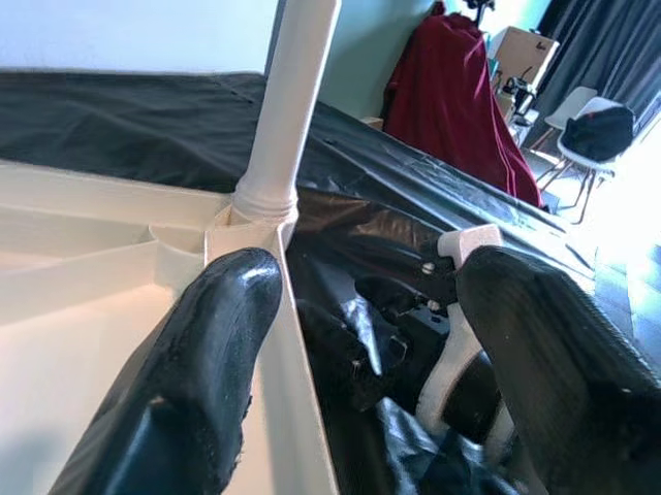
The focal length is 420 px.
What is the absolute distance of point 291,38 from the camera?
266mm

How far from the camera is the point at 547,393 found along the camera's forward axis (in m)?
0.07

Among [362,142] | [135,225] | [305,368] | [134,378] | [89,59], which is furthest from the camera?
[362,142]

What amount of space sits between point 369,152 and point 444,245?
0.56 metres

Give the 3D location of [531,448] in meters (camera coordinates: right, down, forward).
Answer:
(0.034, 0.035, 0.073)

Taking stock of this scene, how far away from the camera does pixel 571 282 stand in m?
0.07

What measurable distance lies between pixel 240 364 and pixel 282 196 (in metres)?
0.25

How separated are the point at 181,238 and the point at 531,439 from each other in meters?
0.28

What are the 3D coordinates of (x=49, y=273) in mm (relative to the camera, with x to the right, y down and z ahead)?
(-155, 15, 227)

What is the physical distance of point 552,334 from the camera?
6.6 centimetres

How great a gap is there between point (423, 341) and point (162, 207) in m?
0.20

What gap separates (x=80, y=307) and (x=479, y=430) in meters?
0.23

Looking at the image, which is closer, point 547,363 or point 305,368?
point 547,363

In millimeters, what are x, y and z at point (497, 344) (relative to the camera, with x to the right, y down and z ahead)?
(32, 19, 82)

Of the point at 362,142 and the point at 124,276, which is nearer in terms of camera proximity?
the point at 124,276

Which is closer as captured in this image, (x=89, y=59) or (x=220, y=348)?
(x=220, y=348)

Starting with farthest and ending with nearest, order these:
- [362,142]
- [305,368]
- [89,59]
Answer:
[362,142]
[89,59]
[305,368]

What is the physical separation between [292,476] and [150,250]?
0.16 m

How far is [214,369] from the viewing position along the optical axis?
0.06m

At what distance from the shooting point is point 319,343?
25.6 centimetres

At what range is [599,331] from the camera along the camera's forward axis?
0.210 ft

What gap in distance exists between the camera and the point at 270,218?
31.5cm

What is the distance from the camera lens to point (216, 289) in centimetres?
7.5
